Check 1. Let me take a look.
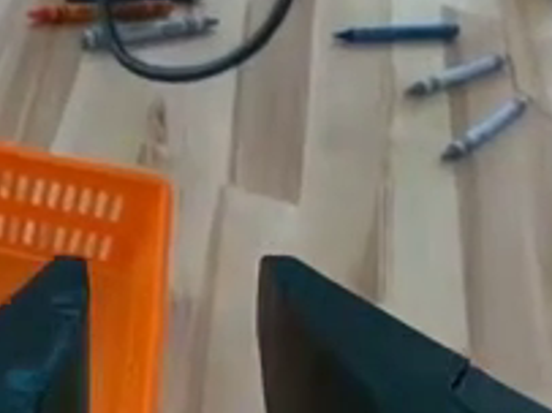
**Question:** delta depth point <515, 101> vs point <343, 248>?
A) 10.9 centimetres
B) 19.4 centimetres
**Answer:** A) 10.9 centimetres

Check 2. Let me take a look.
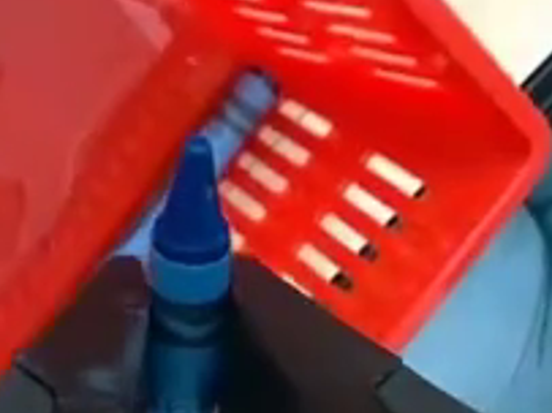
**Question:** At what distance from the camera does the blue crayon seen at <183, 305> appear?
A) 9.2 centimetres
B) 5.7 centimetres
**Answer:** A) 9.2 centimetres

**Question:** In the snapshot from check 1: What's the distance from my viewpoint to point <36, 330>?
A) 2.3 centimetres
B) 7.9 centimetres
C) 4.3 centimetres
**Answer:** B) 7.9 centimetres

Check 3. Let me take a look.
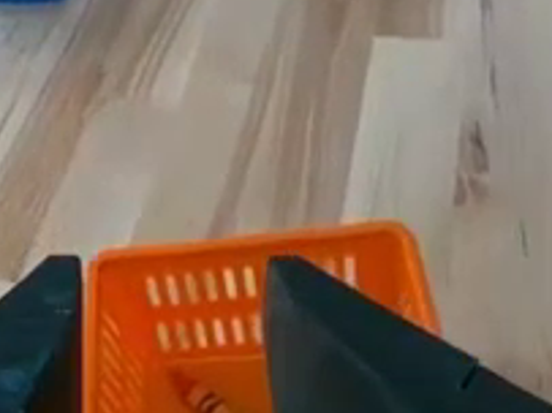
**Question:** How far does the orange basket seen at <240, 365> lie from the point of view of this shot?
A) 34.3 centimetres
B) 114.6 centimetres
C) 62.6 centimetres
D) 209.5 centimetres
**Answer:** A) 34.3 centimetres

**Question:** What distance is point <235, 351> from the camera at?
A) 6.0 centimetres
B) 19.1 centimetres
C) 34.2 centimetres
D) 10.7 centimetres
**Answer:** C) 34.2 centimetres

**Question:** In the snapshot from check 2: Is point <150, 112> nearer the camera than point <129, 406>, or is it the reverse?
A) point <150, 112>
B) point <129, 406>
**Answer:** B) point <129, 406>

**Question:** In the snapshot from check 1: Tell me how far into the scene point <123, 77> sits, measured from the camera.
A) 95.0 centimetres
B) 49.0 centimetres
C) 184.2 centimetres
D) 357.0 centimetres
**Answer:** B) 49.0 centimetres

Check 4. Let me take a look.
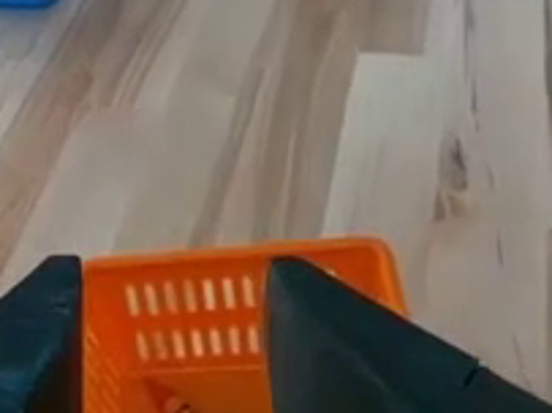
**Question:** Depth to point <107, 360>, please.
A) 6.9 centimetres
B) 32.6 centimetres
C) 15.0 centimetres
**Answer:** B) 32.6 centimetres

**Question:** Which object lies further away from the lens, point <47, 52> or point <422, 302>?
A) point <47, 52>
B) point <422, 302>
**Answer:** A) point <47, 52>

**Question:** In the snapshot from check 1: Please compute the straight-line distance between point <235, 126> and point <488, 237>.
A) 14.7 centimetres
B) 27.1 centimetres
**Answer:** A) 14.7 centimetres

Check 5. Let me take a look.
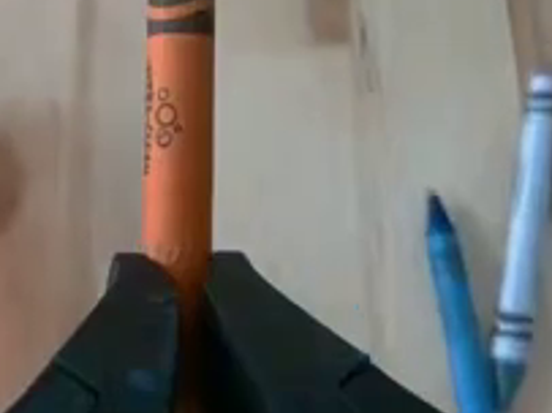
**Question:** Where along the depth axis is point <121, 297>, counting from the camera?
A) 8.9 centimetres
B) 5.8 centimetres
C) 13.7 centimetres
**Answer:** A) 8.9 centimetres

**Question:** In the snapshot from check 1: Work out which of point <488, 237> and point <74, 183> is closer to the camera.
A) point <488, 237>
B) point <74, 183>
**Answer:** B) point <74, 183>

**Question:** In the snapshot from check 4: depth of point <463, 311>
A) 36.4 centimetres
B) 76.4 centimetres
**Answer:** A) 36.4 centimetres

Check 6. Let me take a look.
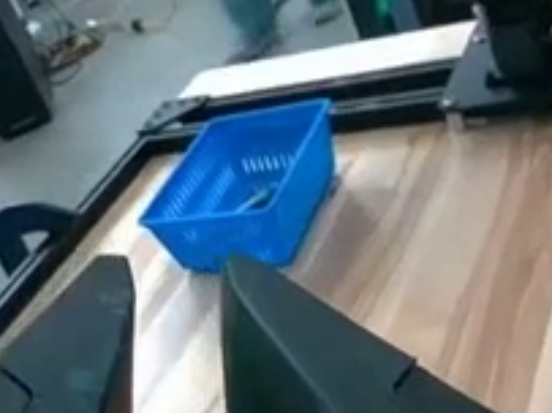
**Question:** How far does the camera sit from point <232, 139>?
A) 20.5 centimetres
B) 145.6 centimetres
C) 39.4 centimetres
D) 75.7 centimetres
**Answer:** D) 75.7 centimetres

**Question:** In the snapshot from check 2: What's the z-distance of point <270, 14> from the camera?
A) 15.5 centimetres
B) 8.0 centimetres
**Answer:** A) 15.5 centimetres

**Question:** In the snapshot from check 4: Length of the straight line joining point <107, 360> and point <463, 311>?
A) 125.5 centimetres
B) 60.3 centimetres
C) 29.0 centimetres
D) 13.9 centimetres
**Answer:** D) 13.9 centimetres

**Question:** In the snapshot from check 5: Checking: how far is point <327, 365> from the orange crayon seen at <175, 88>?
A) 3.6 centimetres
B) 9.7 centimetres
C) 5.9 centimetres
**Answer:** A) 3.6 centimetres

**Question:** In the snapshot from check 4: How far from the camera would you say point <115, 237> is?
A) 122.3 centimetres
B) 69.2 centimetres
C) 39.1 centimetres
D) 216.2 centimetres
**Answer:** C) 39.1 centimetres

